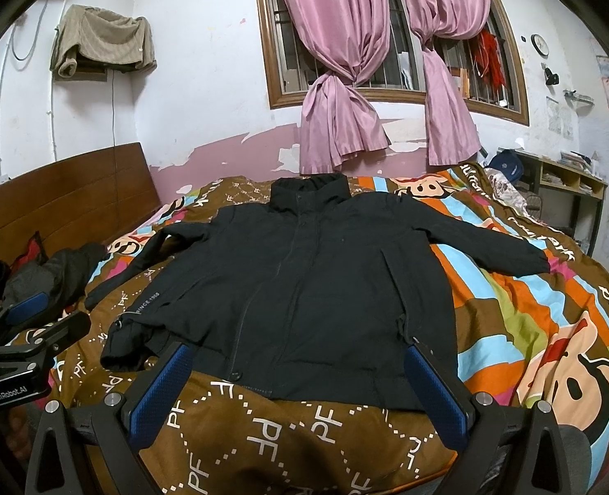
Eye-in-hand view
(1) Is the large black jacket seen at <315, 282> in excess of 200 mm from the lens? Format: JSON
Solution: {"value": true}
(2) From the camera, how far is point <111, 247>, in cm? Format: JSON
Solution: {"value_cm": 80.4}
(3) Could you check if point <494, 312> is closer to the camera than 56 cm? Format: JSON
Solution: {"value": true}
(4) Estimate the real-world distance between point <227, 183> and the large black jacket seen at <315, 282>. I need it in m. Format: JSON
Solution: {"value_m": 0.985}
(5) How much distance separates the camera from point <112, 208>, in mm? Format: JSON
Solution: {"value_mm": 1028}
